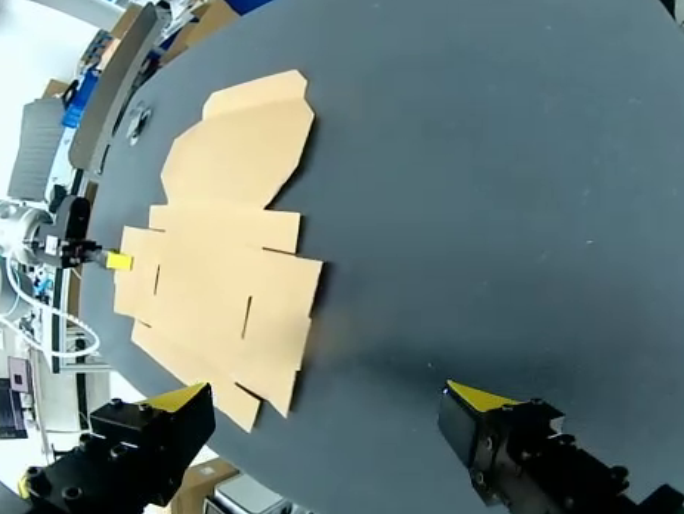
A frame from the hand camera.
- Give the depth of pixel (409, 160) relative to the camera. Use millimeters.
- 243 mm
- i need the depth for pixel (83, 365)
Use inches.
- 40.6 in
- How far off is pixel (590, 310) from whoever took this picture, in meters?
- 0.160 m
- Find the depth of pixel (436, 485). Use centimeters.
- 18.2 cm
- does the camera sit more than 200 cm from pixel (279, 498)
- nope
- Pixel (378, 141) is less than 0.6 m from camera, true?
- yep
